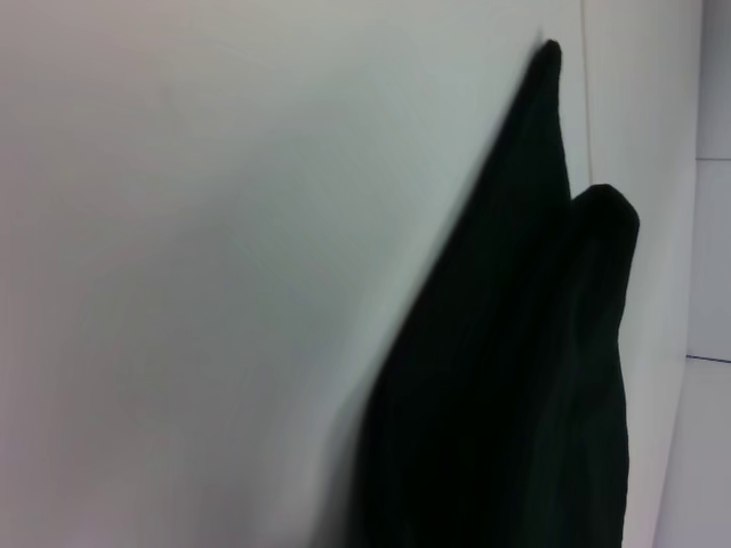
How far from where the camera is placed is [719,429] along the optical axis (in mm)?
1064

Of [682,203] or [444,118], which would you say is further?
[682,203]

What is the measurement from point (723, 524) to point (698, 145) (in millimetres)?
517

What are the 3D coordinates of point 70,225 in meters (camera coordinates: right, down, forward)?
(-0.037, -0.007, 0.091)

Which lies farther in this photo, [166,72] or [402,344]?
[402,344]

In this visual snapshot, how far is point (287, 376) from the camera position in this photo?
139mm

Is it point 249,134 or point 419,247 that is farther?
point 419,247

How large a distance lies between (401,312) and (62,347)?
0.104 metres

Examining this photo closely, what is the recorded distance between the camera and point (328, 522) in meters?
0.159

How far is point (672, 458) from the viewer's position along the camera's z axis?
41.60 inches

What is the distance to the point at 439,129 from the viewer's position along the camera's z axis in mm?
193

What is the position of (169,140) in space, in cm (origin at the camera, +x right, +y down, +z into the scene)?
(-2.8, -2.1, 10.4)

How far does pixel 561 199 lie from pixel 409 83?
0.474 ft

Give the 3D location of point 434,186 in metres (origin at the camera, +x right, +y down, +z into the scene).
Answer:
(0.021, -0.026, 0.194)

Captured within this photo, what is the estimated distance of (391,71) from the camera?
165 millimetres

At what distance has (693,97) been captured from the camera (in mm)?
812

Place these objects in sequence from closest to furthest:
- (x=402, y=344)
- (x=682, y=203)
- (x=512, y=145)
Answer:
(x=402, y=344) → (x=512, y=145) → (x=682, y=203)

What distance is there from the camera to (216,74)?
0.368ft

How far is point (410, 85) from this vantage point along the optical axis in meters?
0.174

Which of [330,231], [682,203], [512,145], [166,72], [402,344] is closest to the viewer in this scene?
[166,72]

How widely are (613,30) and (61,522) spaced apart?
382 millimetres

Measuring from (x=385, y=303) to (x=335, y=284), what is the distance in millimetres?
26

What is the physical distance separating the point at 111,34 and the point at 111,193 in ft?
0.069
